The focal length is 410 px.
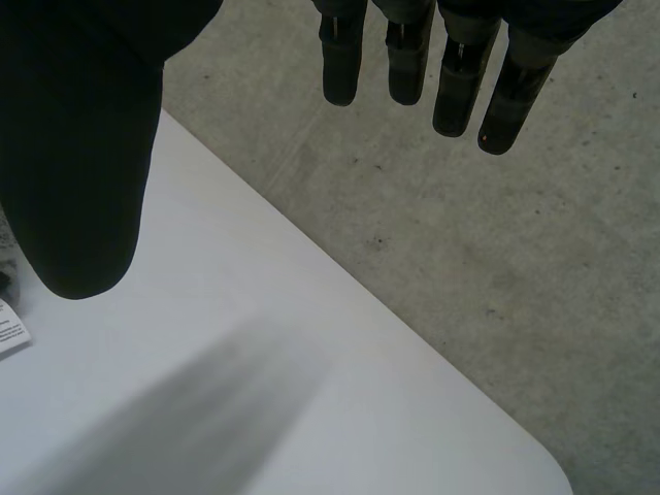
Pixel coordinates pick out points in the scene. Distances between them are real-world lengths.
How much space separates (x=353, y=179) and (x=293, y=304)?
0.841ft

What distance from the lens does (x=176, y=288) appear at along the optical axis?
39.5 cm

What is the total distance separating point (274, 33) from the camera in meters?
0.67

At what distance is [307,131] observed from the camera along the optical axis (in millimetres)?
676

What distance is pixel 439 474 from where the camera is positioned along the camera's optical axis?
0.41 meters

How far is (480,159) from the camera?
23.37 inches

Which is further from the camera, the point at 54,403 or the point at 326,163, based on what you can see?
the point at 326,163

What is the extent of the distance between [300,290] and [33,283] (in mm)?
305

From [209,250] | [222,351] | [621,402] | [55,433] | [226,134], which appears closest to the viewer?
[55,433]

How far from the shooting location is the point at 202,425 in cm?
29.3

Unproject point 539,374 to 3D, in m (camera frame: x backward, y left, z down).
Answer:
(-0.619, -0.327, 0.201)

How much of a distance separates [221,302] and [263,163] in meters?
0.36

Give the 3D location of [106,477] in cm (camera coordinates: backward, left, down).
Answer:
(-22.8, 12.4, 13.2)

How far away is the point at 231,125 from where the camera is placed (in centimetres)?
72.1

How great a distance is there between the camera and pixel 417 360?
0.59 m

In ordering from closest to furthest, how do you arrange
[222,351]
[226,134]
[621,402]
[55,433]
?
1. [55,433]
2. [222,351]
3. [621,402]
4. [226,134]

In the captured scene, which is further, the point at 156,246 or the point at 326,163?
the point at 326,163

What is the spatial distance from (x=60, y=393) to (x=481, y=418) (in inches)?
20.73

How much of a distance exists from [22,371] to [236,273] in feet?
0.82

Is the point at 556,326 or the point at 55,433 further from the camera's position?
the point at 556,326

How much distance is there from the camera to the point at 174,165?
1.989 ft

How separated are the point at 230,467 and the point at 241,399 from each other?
61 mm

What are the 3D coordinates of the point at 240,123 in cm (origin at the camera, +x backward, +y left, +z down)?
(-71.5, 15.1, -21.3)
